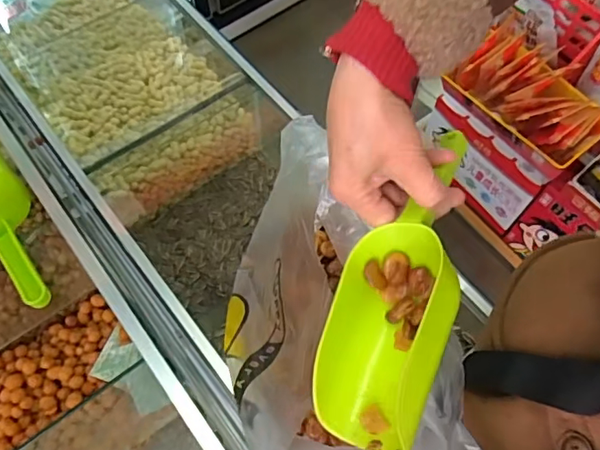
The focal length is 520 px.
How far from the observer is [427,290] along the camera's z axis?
14.36 inches

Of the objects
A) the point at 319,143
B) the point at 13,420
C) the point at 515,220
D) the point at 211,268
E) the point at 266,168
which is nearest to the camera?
the point at 319,143

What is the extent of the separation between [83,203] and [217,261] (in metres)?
0.231

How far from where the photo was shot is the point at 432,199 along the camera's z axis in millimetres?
335

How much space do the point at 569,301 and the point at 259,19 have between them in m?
1.597

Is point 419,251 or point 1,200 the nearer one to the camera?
point 419,251

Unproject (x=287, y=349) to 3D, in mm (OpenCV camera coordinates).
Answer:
(-9, 102, 425)

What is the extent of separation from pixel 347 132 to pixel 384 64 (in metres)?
0.047

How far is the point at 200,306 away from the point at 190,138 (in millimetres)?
257

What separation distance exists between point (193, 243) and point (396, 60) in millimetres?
569

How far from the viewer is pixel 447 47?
0.311 metres

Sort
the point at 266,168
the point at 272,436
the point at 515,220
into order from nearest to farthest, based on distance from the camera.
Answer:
the point at 272,436 → the point at 266,168 → the point at 515,220

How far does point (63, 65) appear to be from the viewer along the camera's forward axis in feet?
2.999

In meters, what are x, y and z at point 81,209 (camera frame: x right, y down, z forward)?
(-0.255, -0.018, 0.616)

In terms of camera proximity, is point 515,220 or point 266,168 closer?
point 266,168

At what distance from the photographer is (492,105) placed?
92.1 cm

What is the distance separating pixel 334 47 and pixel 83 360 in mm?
459

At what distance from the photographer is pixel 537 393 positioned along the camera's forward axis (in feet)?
1.124

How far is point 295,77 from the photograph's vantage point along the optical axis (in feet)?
5.966

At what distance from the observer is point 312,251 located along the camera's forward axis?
427 millimetres

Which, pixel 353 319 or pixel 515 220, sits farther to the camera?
pixel 515 220

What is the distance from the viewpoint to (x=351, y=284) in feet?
1.234

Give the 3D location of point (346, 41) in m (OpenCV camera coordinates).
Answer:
(0.028, -0.109, 0.311)
